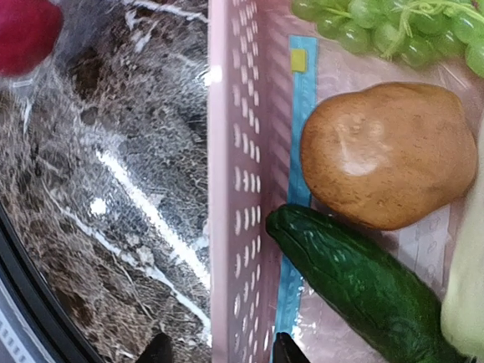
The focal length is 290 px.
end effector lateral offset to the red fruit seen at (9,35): 13 centimetres left
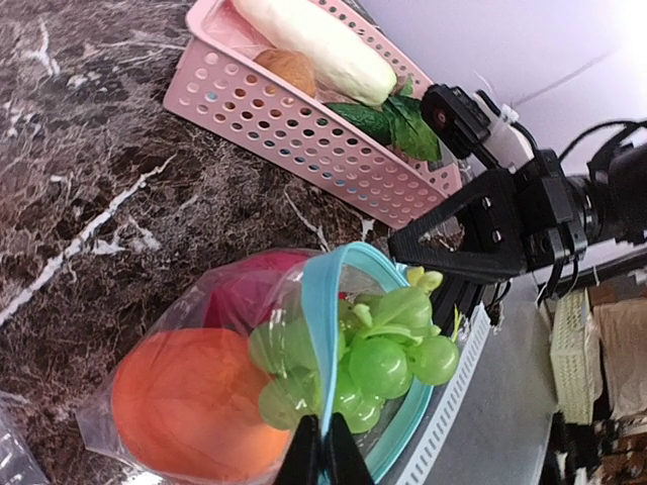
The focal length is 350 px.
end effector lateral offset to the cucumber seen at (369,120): 5 centimetres right
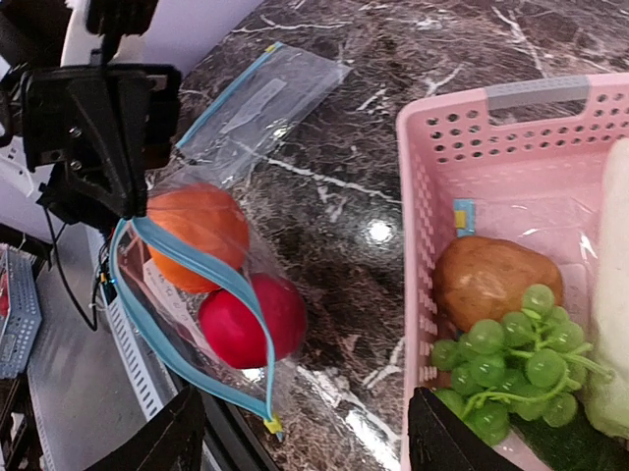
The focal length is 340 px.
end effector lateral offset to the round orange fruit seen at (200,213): 7 centimetres left
